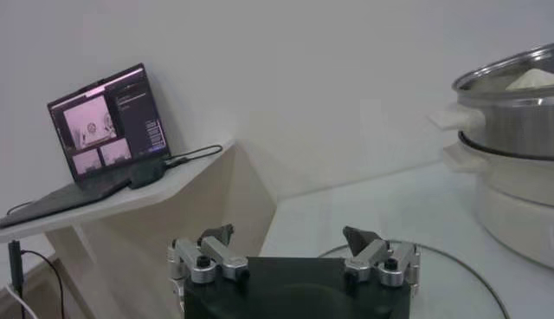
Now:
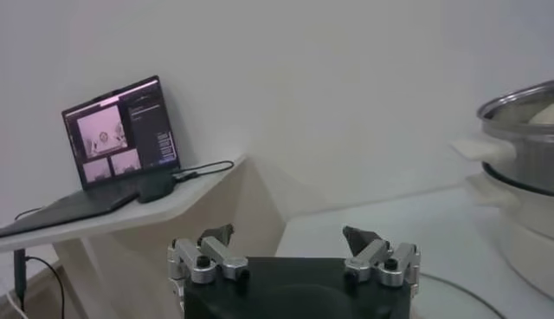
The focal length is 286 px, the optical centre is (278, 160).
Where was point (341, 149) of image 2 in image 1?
[328, 130]
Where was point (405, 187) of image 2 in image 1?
[391, 164]
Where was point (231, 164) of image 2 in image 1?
[220, 148]
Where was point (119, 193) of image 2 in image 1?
[111, 182]
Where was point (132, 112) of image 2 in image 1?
[119, 101]
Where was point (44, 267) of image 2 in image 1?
[40, 261]
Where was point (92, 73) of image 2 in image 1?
[75, 63]
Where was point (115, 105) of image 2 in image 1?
[101, 95]
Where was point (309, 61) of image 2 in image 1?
[293, 43]
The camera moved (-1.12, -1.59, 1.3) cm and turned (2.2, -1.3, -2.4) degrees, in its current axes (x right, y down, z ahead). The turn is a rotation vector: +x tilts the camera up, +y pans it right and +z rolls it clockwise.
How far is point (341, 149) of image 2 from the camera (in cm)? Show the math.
Match in image 1: (328, 130)
Lens distortion: small
With the camera's turn undone = (328, 130) rotated by (-2.2, 1.3, 2.4) degrees = (336, 143)
Parallax in y = 143 - 149 = -6 px, too small to triangulate
Estimated depth ≈ 70.0 cm
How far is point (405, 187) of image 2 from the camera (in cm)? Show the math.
Match in image 1: (391, 164)
Lens distortion: small
With the camera's turn undone = (391, 164) rotated by (-2.2, 1.3, 2.4) degrees = (398, 180)
Parallax in x = 398 - 405 = -7 px, too small to triangulate
Estimated depth ≈ 68.6 cm
